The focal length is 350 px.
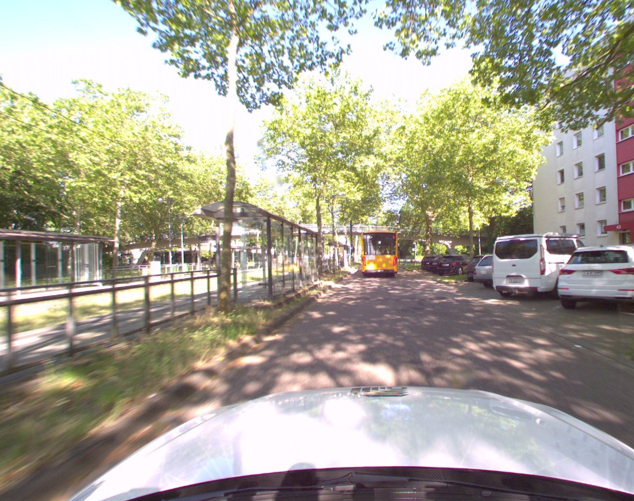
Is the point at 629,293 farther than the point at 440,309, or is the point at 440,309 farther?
the point at 440,309

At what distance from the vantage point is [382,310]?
31.7 ft

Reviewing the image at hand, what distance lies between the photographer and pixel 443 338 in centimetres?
617

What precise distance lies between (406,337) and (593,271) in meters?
4.90

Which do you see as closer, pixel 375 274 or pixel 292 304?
pixel 292 304

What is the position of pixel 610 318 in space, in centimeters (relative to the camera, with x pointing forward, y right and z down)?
(658, 634, 145)

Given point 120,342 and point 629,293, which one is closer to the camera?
point 120,342

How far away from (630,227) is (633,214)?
1.61 metres

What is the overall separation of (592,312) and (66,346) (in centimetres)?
1028

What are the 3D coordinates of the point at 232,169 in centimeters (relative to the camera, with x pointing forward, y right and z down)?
(796, -174, -172)

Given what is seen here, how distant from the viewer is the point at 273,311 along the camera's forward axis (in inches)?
333

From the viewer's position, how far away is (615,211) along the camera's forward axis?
24272 mm

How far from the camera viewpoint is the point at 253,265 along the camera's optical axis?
4481 centimetres

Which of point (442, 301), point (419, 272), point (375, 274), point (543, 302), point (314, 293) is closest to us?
point (543, 302)

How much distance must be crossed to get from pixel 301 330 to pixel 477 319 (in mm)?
4131

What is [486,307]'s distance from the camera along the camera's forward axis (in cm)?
947

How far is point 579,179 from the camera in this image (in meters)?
28.4

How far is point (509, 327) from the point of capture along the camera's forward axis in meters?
6.62

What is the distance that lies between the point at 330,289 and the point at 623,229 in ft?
76.9

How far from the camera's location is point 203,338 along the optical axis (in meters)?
5.79

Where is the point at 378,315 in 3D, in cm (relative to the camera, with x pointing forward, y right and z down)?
(887, 165, 167)

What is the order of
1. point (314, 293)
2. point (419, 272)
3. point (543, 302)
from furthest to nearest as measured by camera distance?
point (419, 272)
point (314, 293)
point (543, 302)

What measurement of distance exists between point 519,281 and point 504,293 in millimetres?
1194
